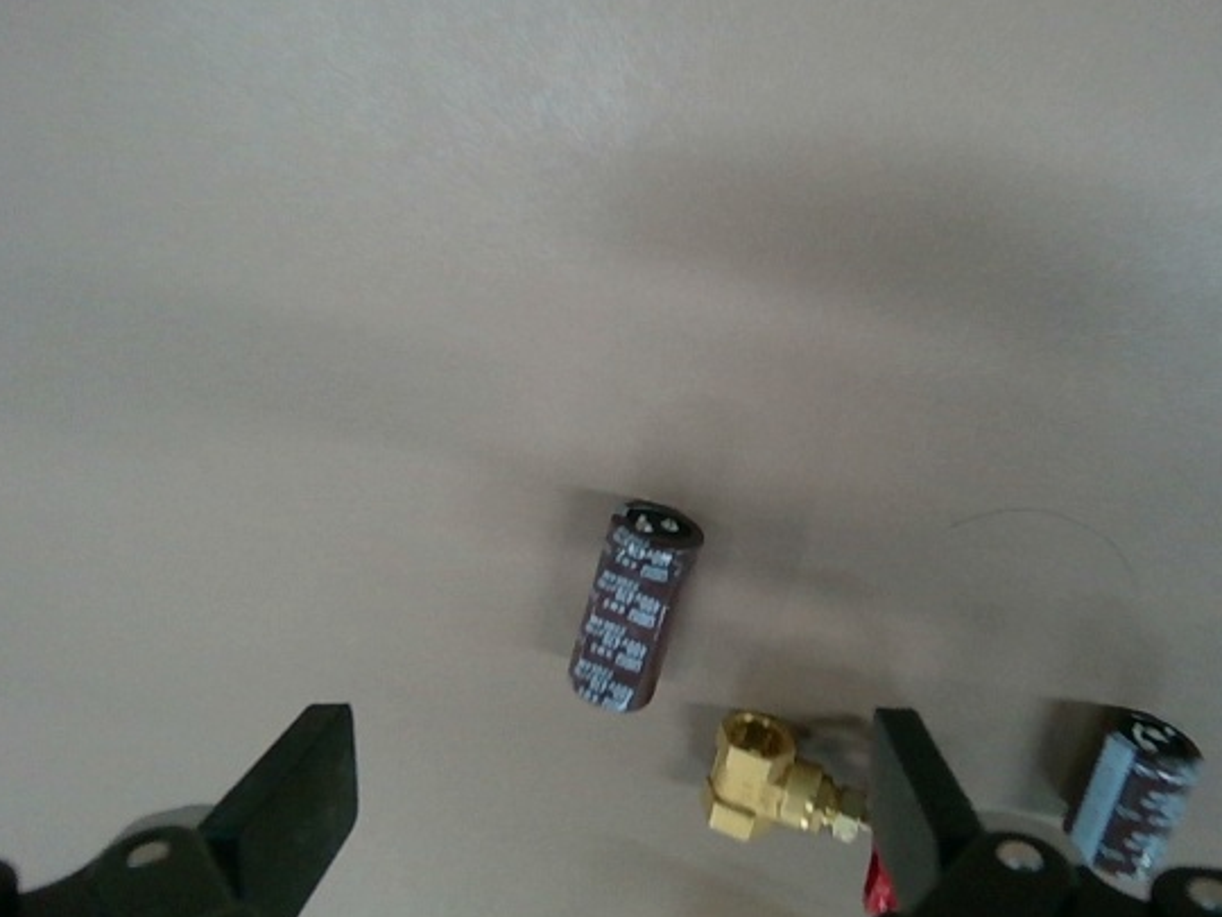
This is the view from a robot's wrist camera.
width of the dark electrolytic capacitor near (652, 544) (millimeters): 26
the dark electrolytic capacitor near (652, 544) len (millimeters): 66
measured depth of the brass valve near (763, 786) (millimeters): 289
